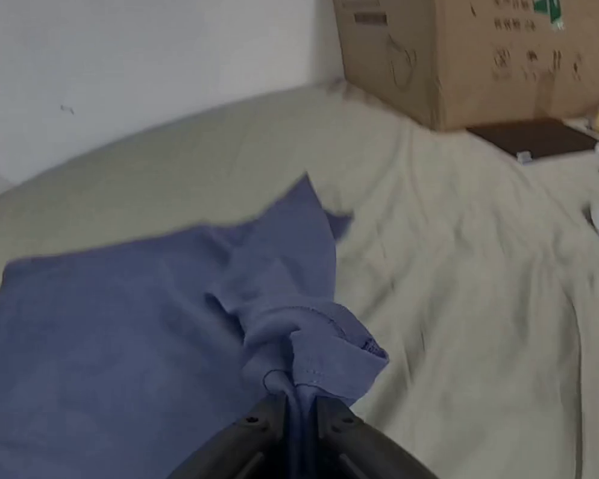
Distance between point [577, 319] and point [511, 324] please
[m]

About 0.070 m apart.

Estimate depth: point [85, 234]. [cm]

Maybe 51.5 cm.

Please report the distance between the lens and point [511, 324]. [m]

About 0.254 m.

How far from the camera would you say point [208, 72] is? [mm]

997 mm, roughly.

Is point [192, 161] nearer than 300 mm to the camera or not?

No

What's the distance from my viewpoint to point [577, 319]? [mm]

Point [577, 319] sits about 238 mm away.

